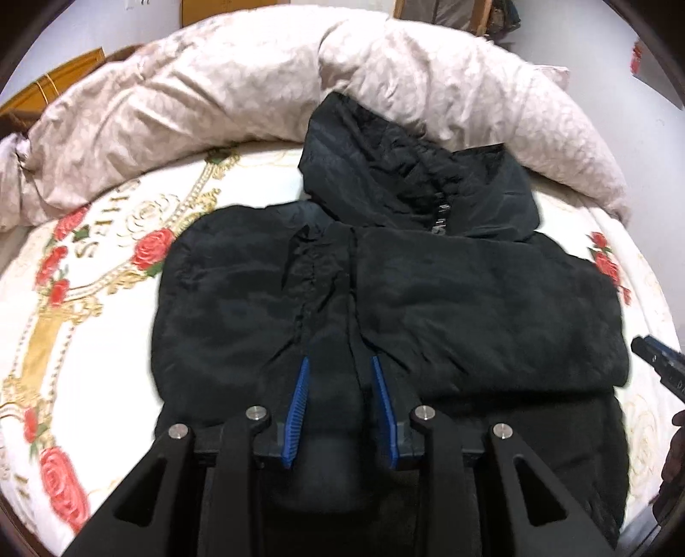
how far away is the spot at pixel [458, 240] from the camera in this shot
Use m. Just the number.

0.191

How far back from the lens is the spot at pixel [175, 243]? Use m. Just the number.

0.188

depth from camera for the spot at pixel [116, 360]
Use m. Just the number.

0.181

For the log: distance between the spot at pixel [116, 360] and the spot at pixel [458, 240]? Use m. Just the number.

0.328

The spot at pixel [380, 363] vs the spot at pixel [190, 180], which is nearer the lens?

spot at pixel [380, 363]

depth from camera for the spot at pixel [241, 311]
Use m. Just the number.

0.161

